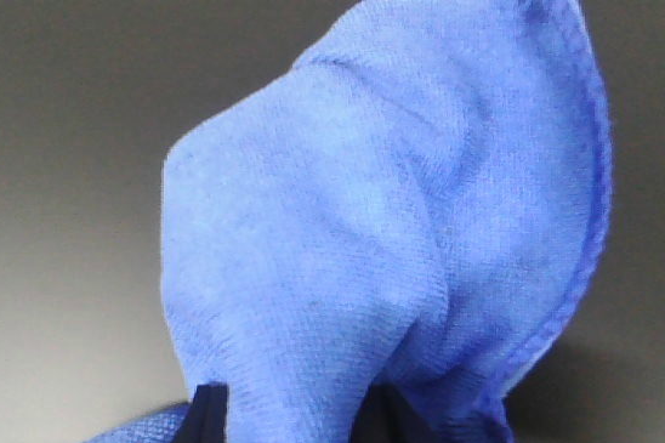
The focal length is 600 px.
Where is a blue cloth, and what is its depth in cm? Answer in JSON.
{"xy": [388, 217], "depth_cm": 11.4}
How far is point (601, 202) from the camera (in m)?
0.134
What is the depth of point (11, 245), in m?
0.160
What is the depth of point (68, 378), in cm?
15.5
